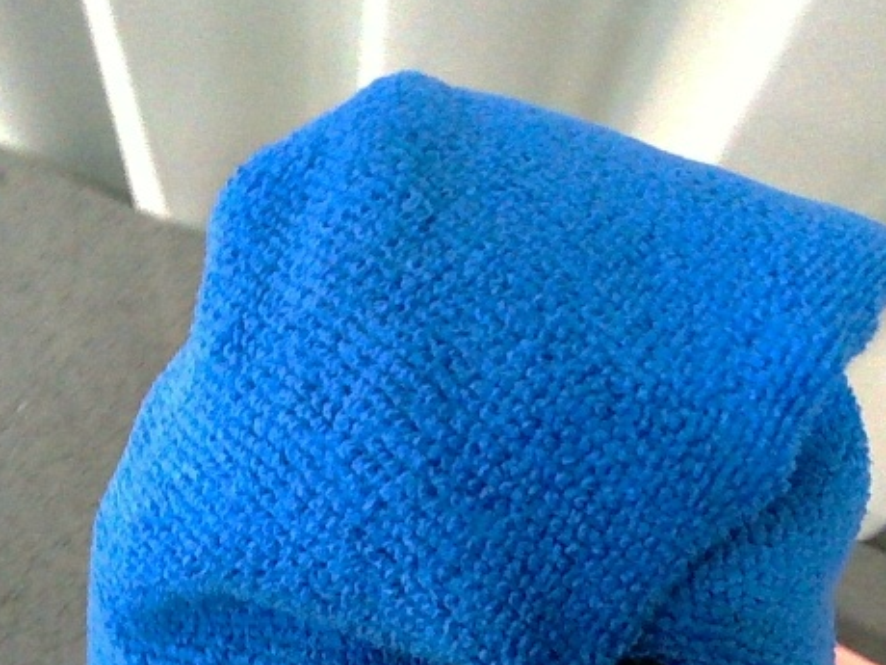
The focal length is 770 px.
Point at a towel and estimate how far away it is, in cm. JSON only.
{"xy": [495, 438], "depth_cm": 7.7}
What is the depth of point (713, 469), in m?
0.08
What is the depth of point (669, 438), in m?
0.08
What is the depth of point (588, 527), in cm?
7.7
